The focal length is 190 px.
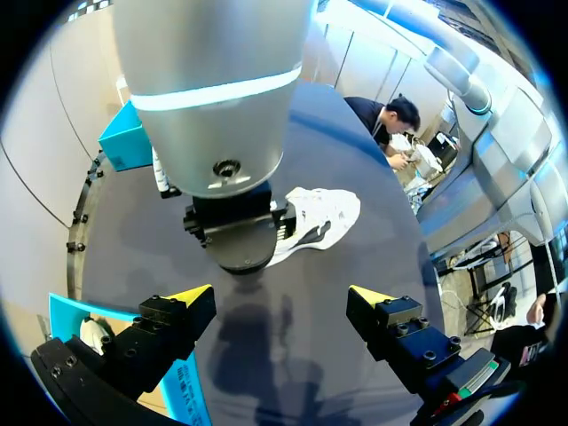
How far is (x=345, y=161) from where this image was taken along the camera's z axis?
0.549 metres

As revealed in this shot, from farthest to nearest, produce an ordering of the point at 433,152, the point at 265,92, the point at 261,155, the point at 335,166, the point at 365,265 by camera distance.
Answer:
the point at 433,152, the point at 335,166, the point at 365,265, the point at 261,155, the point at 265,92

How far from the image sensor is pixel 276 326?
1.007ft

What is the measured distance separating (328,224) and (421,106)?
114.26 inches

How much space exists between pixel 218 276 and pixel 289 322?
0.531 feet

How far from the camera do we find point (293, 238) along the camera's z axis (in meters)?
0.307

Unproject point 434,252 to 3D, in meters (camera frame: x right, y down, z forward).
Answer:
(0.763, 0.177, 0.701)

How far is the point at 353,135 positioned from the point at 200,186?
2.275ft

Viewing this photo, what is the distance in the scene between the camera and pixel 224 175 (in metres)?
0.101

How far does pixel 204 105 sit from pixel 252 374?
0.386 meters

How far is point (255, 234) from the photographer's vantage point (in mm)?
175

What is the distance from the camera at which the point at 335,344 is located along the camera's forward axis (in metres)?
0.299

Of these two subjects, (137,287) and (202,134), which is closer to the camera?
(202,134)

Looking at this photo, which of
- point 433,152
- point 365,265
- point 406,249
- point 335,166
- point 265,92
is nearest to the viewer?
point 265,92

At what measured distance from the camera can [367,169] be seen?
55.0cm

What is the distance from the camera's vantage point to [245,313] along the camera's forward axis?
1.019ft

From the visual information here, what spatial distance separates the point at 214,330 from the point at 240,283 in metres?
0.107

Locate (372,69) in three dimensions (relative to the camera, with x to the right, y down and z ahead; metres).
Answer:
(1.078, -1.767, 1.528)

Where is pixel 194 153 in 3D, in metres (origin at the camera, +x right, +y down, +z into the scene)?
(-0.043, -0.031, 0.082)

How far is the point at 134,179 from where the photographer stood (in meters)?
0.409

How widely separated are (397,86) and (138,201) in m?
2.796

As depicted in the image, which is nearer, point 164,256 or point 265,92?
point 265,92

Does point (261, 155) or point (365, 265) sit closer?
point (261, 155)
